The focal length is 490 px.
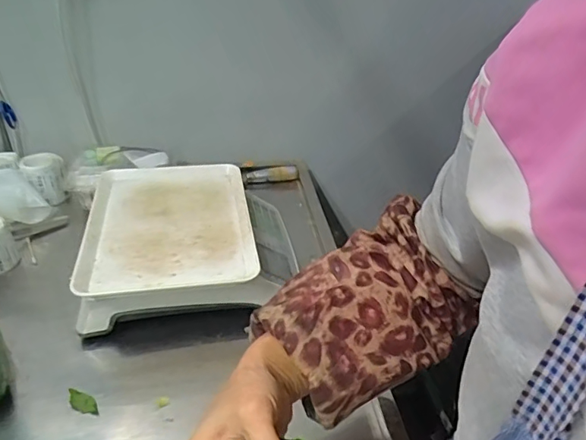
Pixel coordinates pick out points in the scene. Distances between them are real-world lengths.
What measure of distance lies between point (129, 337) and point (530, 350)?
0.51 m

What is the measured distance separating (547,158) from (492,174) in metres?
0.03

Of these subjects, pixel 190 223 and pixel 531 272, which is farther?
pixel 190 223

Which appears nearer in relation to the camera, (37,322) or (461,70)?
(37,322)

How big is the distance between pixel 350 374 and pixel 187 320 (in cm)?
31.7

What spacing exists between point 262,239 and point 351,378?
34.3 centimetres

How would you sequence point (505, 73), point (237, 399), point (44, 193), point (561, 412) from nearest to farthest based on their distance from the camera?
point (561, 412)
point (505, 73)
point (237, 399)
point (44, 193)

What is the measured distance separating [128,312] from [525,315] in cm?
47.4

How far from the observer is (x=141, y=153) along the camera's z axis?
832 mm

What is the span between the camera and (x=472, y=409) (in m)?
0.26

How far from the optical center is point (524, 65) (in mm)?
240

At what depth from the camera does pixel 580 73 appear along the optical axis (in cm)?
21.8

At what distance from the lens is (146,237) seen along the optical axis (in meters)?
0.63

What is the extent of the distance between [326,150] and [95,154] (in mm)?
434

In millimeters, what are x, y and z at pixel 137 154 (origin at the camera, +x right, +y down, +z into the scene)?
(-262, -111, 830)

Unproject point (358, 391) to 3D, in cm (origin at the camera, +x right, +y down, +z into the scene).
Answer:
(5.0, 13.1, 37.4)

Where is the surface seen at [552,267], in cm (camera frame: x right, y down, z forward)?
(10.9, 2.0, 20.5)

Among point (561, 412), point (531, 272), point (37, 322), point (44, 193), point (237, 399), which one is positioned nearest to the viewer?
point (561, 412)

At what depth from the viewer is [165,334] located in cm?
62.3

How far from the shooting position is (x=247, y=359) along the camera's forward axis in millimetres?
362

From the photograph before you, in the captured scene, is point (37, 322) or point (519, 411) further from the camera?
point (37, 322)

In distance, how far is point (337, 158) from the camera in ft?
3.34

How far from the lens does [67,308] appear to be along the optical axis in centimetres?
65.6
